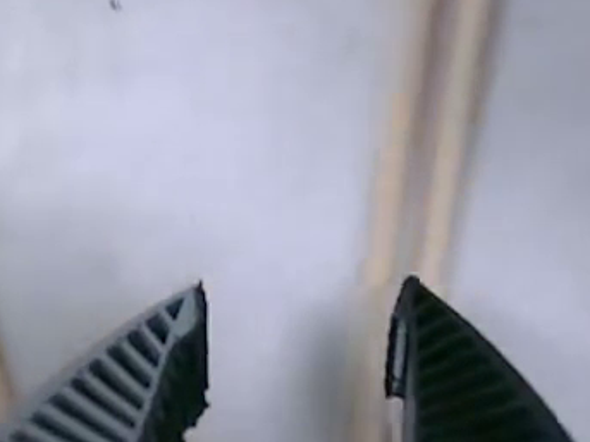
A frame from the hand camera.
Query: Please tell me the depth of the point at 219,195 as seen from the camera.
Result: 14.5 cm
Query: Estimate how far the point at 262,28 lies from the point at 47,71 in the physical scene.
Result: 3.9 cm
Query: Work out how far the point at 262,28 is from the camera's viewpoint.
Result: 13.2 cm
Query: How far back from the lens is the point at 131,143?
Result: 14.1 cm
